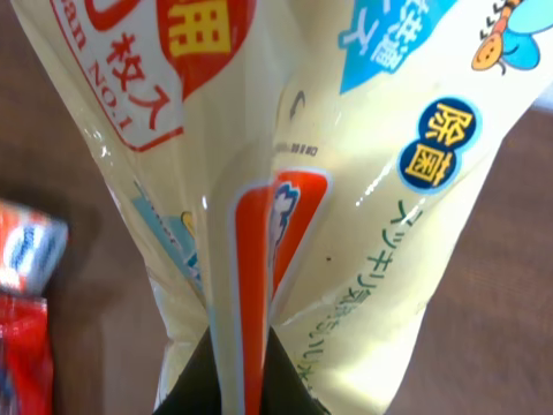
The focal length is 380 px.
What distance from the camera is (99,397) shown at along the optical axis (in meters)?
0.243

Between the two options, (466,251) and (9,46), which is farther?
(9,46)

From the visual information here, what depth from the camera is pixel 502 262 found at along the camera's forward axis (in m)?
0.253

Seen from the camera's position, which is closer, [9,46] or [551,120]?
[551,120]

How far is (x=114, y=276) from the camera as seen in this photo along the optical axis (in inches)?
10.37

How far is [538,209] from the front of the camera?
26.1 centimetres

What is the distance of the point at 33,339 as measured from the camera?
0.771ft

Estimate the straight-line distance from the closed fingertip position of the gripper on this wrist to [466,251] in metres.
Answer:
0.209

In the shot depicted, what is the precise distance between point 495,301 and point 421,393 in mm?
74

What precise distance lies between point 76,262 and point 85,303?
0.032 meters

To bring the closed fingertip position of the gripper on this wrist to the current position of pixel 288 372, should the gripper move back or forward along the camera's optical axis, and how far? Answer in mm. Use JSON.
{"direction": "back", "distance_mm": 27}

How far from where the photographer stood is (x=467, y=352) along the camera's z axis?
9.47 inches

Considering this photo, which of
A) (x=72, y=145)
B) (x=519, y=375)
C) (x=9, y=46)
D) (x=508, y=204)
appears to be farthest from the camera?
(x=9, y=46)

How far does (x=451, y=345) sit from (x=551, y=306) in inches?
2.57

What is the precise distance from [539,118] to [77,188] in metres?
0.343

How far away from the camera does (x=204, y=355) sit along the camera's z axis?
0.238 ft

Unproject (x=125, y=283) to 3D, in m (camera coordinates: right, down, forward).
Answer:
(-0.110, 0.055, 0.262)

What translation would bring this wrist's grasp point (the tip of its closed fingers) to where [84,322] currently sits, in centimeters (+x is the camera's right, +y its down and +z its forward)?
(-12.9, 4.8, 16.2)

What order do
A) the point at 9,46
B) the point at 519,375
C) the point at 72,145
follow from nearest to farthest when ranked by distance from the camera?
the point at 519,375 < the point at 72,145 < the point at 9,46

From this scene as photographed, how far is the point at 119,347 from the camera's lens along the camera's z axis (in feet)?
0.823

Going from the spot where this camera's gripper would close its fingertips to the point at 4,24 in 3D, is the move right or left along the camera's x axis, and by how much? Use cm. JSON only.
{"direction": "left", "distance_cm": 25.1}

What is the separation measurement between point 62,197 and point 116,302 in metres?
0.097

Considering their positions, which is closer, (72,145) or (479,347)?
(479,347)

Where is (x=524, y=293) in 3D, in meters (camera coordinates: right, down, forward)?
(0.154, 0.054, 0.248)

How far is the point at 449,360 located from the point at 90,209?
270mm

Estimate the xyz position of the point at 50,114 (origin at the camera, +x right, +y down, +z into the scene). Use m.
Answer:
(-0.194, -0.080, 0.302)

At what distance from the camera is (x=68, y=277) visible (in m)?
0.265
